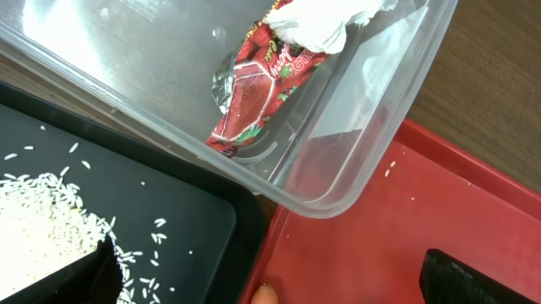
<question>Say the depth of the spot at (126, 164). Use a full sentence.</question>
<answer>From the lens, the spot at (126, 164) is about 20.0cm away.</answer>
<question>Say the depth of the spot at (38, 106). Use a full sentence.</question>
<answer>From the lens, the spot at (38, 106) is about 18.3cm away.</answer>
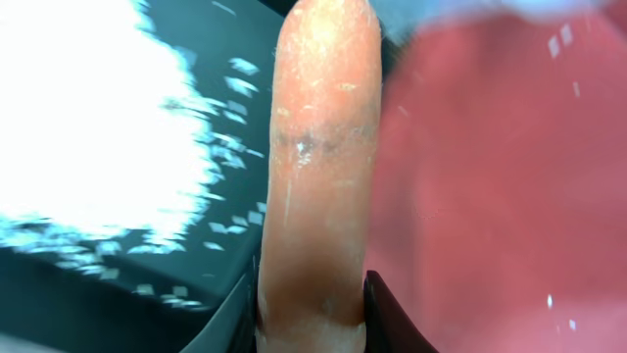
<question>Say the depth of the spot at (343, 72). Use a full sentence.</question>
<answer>From the lens, the spot at (343, 72) is about 7.0cm away.</answer>
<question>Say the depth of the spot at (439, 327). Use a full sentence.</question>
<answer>From the lens, the spot at (439, 327) is about 21.6cm away.</answer>
